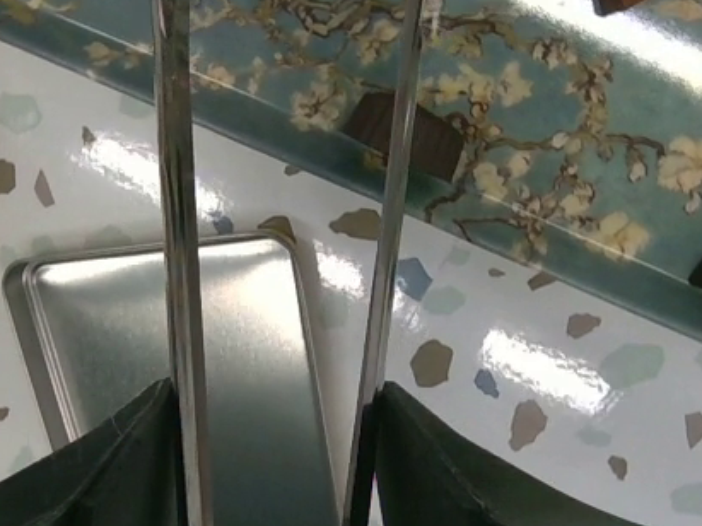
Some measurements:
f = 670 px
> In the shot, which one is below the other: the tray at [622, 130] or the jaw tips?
The jaw tips.
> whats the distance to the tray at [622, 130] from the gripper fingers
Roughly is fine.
133 millimeters.
